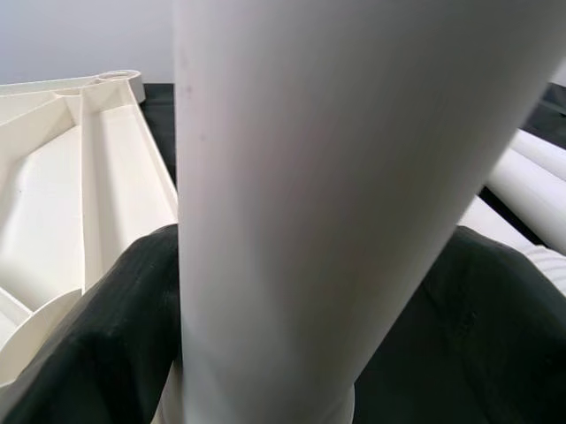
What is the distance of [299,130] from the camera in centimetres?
4.3

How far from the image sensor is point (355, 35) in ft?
0.122

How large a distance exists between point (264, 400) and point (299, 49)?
0.189 feet

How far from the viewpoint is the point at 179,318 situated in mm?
65

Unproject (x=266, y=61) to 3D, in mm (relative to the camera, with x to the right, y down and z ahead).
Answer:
(-2, -17, 40)

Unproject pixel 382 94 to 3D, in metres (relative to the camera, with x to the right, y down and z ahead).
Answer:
(0.011, -0.013, 0.039)

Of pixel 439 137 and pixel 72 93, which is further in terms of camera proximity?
pixel 72 93

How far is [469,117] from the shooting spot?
0.138 feet

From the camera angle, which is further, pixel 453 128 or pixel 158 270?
pixel 158 270

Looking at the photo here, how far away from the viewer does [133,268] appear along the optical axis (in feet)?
0.208

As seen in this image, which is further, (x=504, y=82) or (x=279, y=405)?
(x=279, y=405)

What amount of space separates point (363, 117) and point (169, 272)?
1.76 inches

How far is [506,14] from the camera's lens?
0.118 feet

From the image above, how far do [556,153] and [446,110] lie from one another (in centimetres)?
27.1

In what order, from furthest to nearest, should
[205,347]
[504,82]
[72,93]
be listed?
[72,93] > [205,347] > [504,82]

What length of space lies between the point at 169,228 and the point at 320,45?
0.169 feet

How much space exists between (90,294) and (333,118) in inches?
1.95

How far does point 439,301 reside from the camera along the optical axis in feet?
0.244

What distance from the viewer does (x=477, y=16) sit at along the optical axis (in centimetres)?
3.6

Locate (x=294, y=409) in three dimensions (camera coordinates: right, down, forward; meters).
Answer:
(0.002, 0.037, 0.065)

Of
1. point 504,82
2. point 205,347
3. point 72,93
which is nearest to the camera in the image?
point 504,82

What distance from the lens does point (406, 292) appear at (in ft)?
0.204
